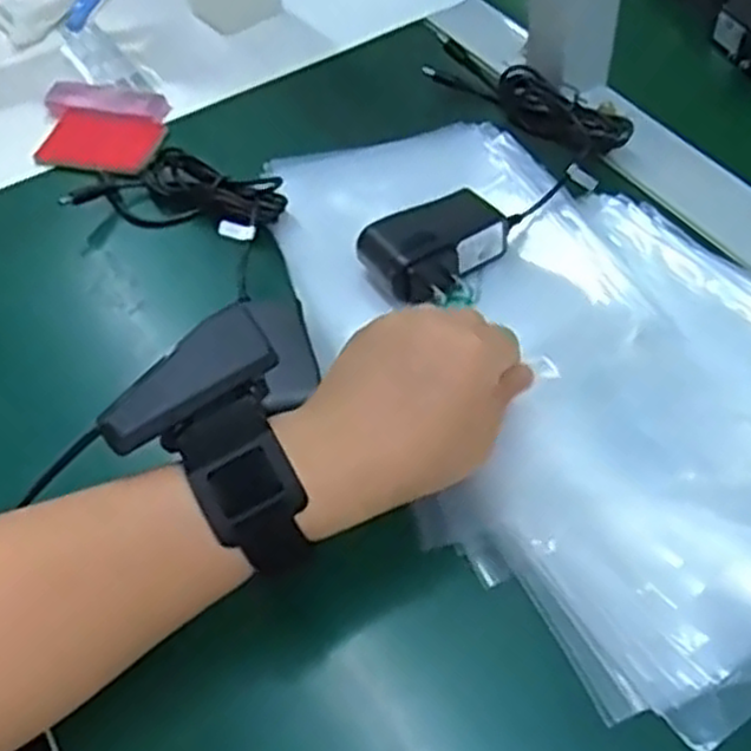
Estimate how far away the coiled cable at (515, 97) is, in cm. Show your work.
Edges: (443, 46), (627, 142)
Real size: about 13.1 cm
Size in pixels = sqrt((627 - 443)^2 + (142 - 46)^2) = 208 px
Focal length: about 870 px
Depth = focal length * real size / size in pixels = 870 * 13.1 / 208 = 54.8 cm
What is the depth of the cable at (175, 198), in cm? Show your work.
Edges: (67, 192), (280, 215)
Real size: about 12.5 cm
Size in pixels = sqrt((280 - 67)^2 + (215 - 192)^2) = 214 px
Depth = focal length * real size / size in pixels = 870 * 12.5 / 214 = 50.8 cm
